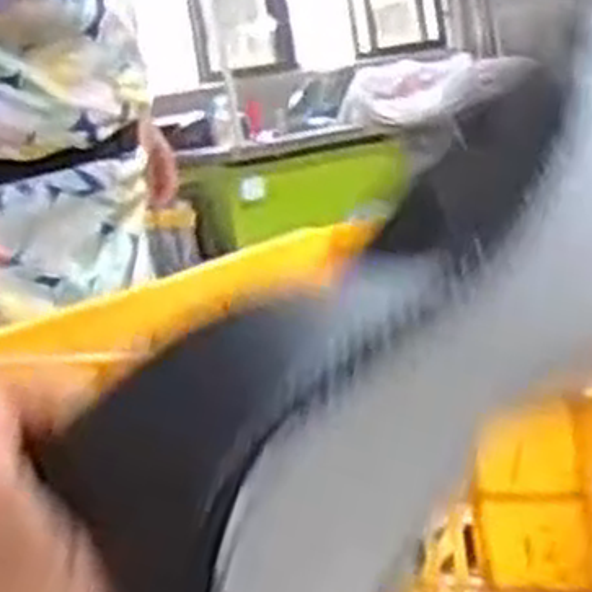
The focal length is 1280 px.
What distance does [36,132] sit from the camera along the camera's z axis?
1.26 m

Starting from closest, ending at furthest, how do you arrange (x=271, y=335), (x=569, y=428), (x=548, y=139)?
(x=271, y=335)
(x=548, y=139)
(x=569, y=428)

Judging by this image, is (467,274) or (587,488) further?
(587,488)

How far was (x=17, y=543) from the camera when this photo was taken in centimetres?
28.8

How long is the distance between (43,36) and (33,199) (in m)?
0.17

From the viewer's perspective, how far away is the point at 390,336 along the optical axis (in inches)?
11.77

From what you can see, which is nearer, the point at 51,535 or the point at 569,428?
the point at 51,535

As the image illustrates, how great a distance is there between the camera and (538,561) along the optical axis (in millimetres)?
577

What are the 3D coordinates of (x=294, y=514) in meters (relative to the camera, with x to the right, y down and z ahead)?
(0.000, 0.047, 0.286)

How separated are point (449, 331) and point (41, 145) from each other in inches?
40.27

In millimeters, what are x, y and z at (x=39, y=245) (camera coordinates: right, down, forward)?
(-261, -51, 1304)

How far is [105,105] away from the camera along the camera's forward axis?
4.385ft

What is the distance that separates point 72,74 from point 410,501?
103.2cm

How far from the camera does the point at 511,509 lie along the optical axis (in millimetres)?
577

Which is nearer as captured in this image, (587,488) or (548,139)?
(548,139)

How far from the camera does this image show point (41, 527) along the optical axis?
29.1cm

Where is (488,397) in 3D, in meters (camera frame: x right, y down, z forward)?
(0.050, 0.026, 0.342)

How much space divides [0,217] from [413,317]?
1021 millimetres

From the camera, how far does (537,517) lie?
57.4 cm

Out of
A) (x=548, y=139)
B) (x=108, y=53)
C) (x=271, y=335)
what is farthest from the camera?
(x=108, y=53)

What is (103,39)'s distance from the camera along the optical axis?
1.31 m

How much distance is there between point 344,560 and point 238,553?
4.2cm

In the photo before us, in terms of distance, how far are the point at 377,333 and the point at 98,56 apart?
1074mm
